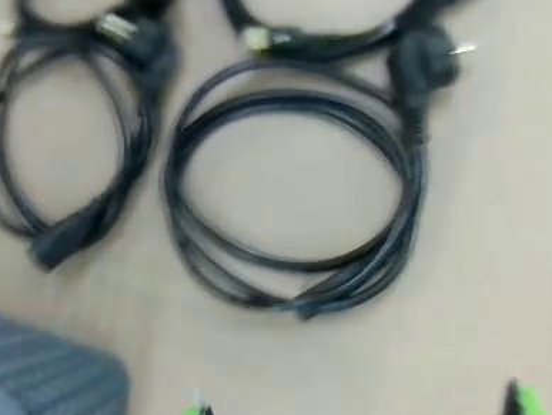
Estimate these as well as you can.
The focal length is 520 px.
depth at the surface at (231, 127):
33 cm
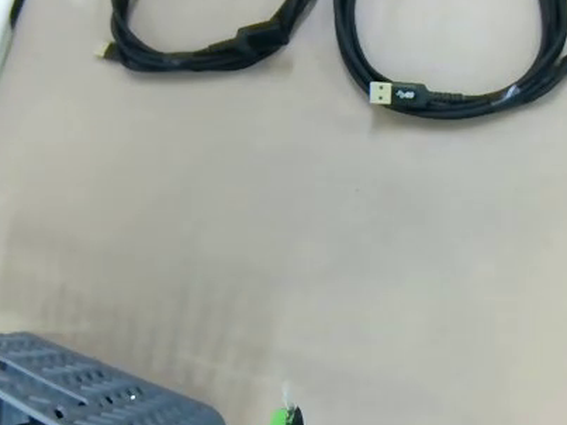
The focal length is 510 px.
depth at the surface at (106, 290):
35 cm
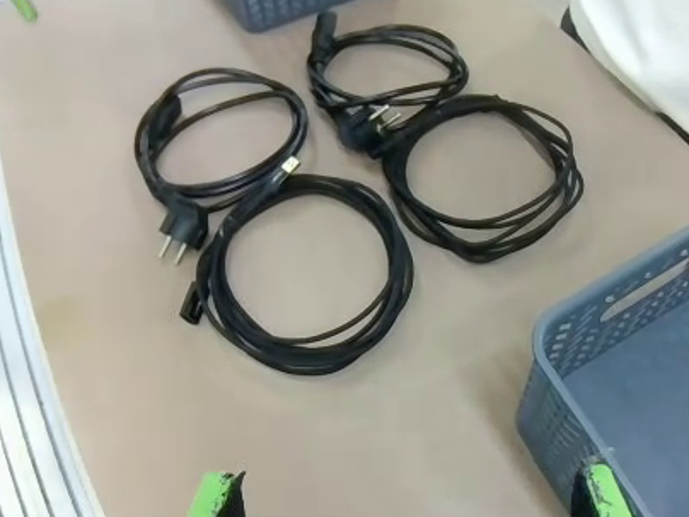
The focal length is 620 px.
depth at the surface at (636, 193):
50 cm
